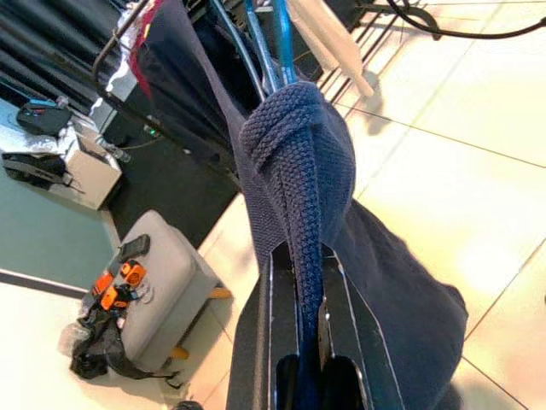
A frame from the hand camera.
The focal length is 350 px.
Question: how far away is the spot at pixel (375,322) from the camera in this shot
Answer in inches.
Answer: 3

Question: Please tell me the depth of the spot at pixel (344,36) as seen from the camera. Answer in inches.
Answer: 46

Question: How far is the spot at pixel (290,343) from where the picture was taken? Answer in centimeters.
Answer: 7

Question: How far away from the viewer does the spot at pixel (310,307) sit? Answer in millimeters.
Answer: 76

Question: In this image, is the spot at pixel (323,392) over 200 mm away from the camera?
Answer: nope

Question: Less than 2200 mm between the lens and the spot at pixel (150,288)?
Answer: yep

